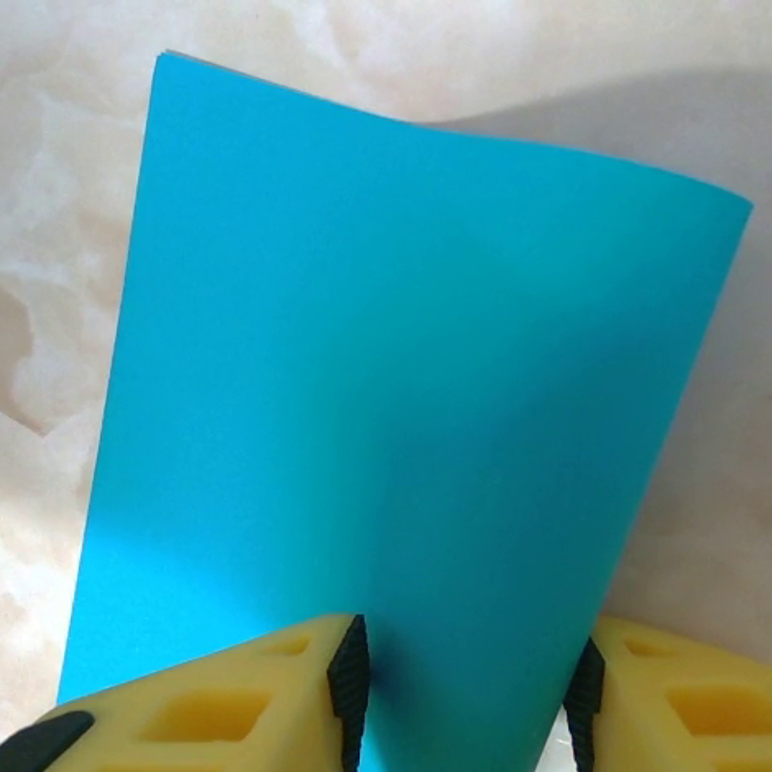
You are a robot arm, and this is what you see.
Measured sideways from the fingers, the position of the paper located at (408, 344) is 0.9 centimetres to the left.
In tool coordinates, the vertical delta from the gripper's pointing axis to the paper is 4.0 centimetres up.
For the fingertips to be even with the paper, the arm must advance 1.7 centimetres.
